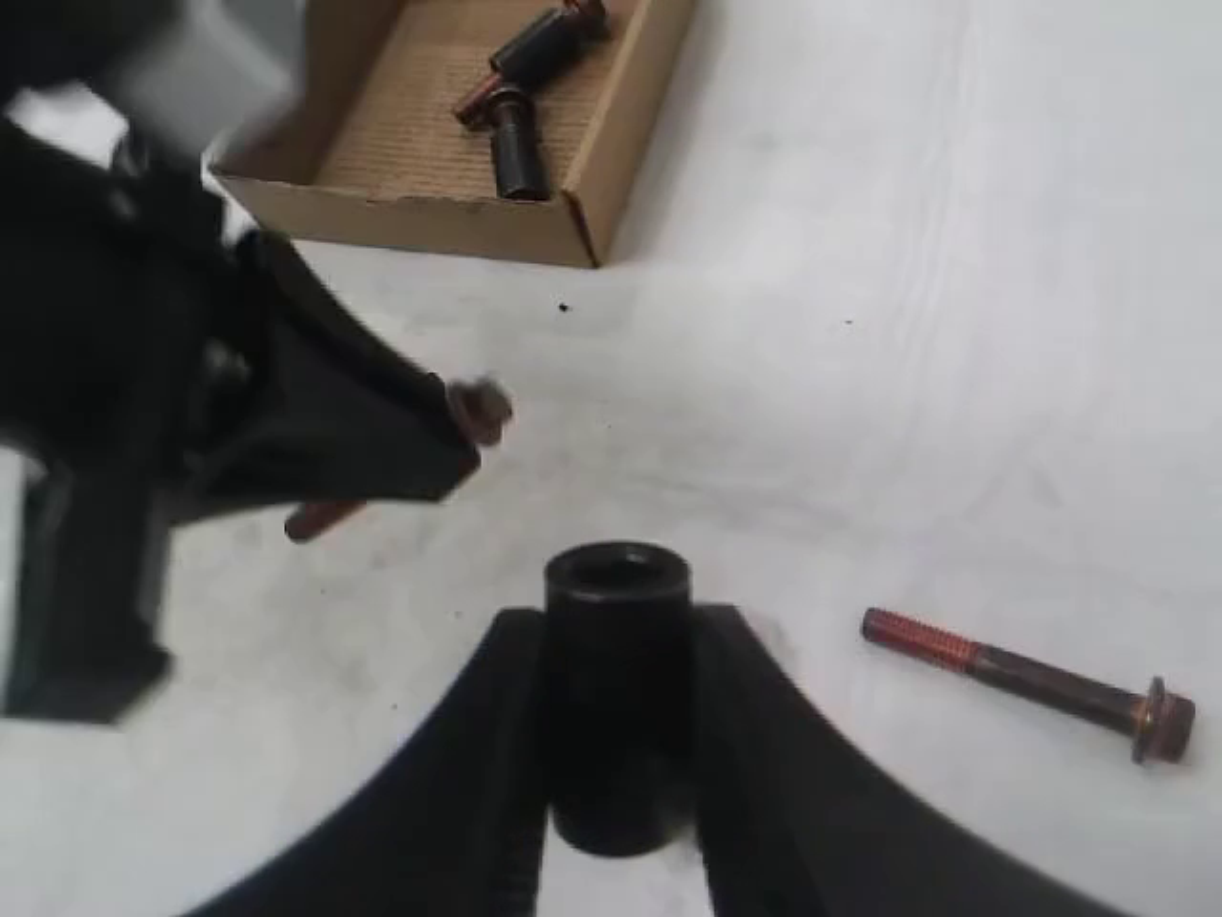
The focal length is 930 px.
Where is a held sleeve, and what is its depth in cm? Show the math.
Location: (615, 709)
Edges: (616, 541), (616, 856)
Size in the image = 856 - 541 = 315 px
Physical size ≈ 3.7 cm
Distance from the camera = focal length × physical size / size in the image = 930 × 3.7 / 315 = 10.9 cm
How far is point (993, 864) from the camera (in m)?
0.065
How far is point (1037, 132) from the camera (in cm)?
32.0
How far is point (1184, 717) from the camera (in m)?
0.221
